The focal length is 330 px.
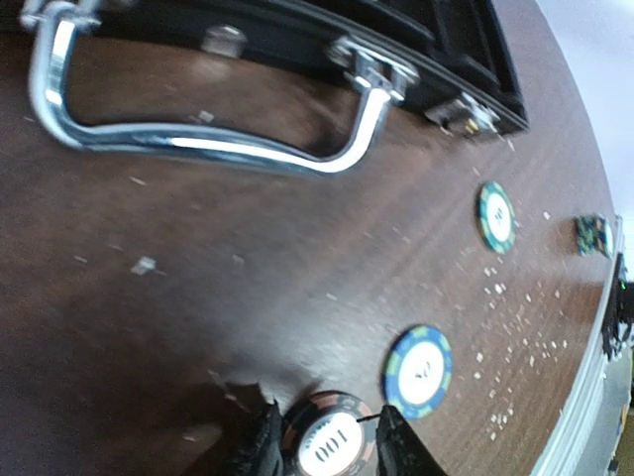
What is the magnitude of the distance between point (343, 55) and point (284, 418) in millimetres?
117

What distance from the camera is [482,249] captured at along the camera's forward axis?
163mm

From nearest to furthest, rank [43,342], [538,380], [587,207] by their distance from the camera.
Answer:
1. [43,342]
2. [538,380]
3. [587,207]

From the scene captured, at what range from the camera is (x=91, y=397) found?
68mm

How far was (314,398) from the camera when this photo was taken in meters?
0.10

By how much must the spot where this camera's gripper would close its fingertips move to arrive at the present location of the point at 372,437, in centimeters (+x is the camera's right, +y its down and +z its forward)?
(1.6, 1.6, 1.4)

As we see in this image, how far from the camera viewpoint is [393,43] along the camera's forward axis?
3.66 inches

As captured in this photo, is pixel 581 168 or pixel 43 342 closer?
pixel 43 342

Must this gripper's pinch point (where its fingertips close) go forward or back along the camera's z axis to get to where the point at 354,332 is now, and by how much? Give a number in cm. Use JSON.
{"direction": "forward", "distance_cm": 2.1}

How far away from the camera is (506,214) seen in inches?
6.91

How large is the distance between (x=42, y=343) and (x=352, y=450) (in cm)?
10.3

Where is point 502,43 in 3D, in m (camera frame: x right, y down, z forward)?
(0.100, -0.116, 0.146)

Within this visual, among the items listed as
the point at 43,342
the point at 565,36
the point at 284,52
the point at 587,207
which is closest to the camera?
the point at 43,342

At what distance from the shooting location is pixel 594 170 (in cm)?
36.5

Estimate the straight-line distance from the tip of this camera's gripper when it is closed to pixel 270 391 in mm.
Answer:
20

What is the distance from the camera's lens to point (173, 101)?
0.285ft

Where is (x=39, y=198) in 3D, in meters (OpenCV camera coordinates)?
(-0.076, -0.013, 0.065)

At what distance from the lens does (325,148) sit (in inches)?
4.50

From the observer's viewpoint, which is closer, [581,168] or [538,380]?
[538,380]

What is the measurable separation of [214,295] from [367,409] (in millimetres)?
66

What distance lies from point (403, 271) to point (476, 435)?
0.368ft

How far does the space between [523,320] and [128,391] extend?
0.696 feet

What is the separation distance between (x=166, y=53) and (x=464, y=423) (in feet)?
0.67

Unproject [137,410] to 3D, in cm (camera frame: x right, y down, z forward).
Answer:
(-5.2, 4.4, 7.4)

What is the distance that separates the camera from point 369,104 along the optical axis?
0.10 m

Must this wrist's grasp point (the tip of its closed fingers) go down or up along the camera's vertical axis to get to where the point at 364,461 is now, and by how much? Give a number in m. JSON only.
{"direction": "down", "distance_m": 0.025}

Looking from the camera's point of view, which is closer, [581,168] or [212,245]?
[212,245]
